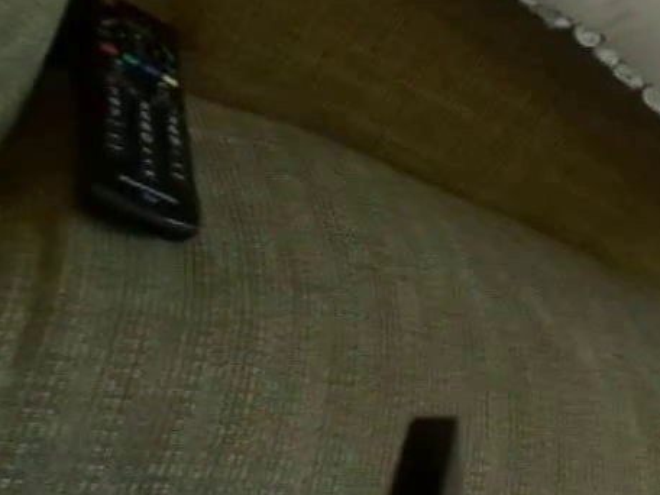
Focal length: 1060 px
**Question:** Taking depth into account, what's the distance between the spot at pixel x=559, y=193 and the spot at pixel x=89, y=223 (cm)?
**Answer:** Best guess: 31 centimeters.

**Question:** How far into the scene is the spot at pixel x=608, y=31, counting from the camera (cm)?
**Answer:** 50 centimeters from the camera.

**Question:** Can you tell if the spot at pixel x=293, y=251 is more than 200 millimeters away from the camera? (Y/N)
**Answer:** Y

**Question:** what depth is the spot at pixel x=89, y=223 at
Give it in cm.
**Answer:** Roughly 49 centimeters from the viewpoint.

